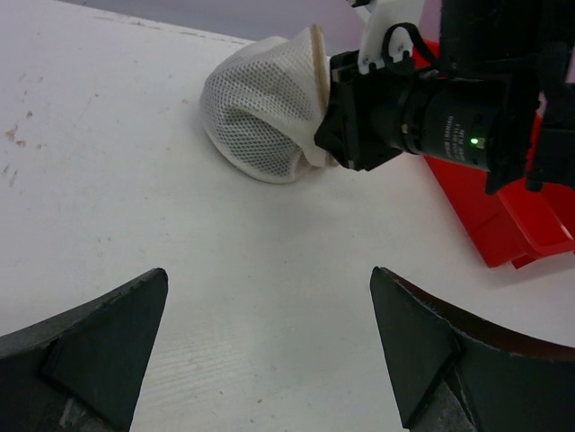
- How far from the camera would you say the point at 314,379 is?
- 31.5cm.
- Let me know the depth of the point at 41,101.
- 35.7cm.
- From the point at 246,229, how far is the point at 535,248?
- 34.8cm.
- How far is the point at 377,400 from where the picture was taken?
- 32.7cm.
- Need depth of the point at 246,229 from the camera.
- 37.1cm.
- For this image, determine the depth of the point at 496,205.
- 46.0cm.
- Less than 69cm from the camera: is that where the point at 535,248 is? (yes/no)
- Yes.
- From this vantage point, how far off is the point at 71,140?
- 34.6cm.
